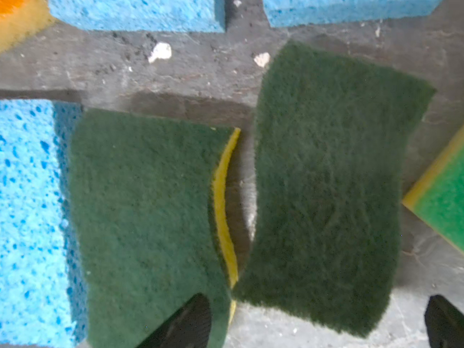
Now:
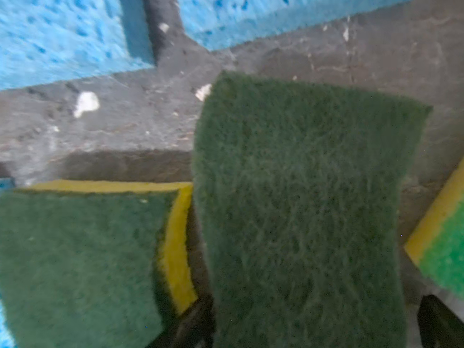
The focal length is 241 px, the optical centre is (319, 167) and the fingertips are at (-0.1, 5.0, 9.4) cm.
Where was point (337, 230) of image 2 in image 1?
[359, 168]
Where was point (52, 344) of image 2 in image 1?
[114, 237]
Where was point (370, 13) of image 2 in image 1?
[397, 19]
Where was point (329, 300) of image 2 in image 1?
[346, 222]
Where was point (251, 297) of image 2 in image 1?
[286, 214]
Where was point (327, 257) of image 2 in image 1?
[349, 188]
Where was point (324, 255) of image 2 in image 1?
[347, 186]
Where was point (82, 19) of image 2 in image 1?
out of view
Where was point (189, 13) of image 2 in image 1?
out of view
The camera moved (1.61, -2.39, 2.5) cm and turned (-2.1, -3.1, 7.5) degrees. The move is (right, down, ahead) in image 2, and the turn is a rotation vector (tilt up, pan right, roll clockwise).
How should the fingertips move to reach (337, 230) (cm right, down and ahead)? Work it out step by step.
Same point in image 1: (359, 168)
Lens distortion: small
Corrected for the turn = (359, 168) rotated by (2.1, 3.1, -7.5) degrees = (372, 153)
Disparity in y = 153 - 230 = -77 px
Pixels from centre = 153 - 167 = -14 px
Depth = (focal length * move down - pixels from centre * move ahead) / disparity = (241 * (-2.39) - (-14) * 2.5) / (-77) = (-575.99 - (-35)) / (-77) = -540.99 / (-77) = 7.0 cm
Right of the camera = (x - centre x) * depth / focal length = (337 - 319) * 7.0 / 241 = 0.5 cm
Down from the camera = (y - centre y) * depth / focal length = (230 - 167) * 7.0 / 241 = 1.8 cm
From the fingertips = (right, down, depth) - fingertips = (0.5, 1.8, 7.0) - (-0.1, 5.0, 9.4) = (0.6, -3.2, -2.4) cm
Between the fingers? no
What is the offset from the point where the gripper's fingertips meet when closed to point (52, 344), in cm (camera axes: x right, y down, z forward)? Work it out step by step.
Same point in image 1: (114, 237)
Lens distortion: small
Corrected for the turn = (114, 237) rotated by (2.1, 3.1, -7.5) degrees = (147, 249)
Disparity in x = 147 - 52 = 95 px
Pixels from centre = 147 - 319 = -172 px
Depth = (focal length * move right - pixels from centre * move ahead) / disparity = (241 * 1.61 - (-172) * 2.5) / 95 = (388.01 - (-430)) / 95 = 818.01 / 95 = 8.6 cm
Right of the camera: about -9.6 cm
Down from the camera: about 6.0 cm
From the fingertips = (right, down, depth) - fingertips = (-9.6, 6.0, 8.6) - (-0.1, 5.0, 9.4) = (-9.5, 1.0, -0.8) cm
Between the fingers? no
